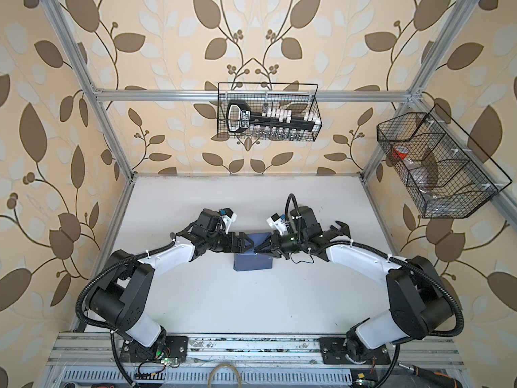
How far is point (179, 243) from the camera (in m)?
0.622
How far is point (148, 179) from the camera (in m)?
1.228
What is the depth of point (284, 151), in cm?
116.7
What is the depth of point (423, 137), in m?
0.851
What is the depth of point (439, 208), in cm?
66.7
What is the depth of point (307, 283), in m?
0.899
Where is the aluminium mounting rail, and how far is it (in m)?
(428, 351), 0.761 m
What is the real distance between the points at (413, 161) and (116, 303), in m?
0.967
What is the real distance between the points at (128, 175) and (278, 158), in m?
0.747
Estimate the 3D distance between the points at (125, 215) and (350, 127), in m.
1.049
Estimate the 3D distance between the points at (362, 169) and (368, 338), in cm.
85.3
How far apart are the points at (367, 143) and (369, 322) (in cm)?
80.5
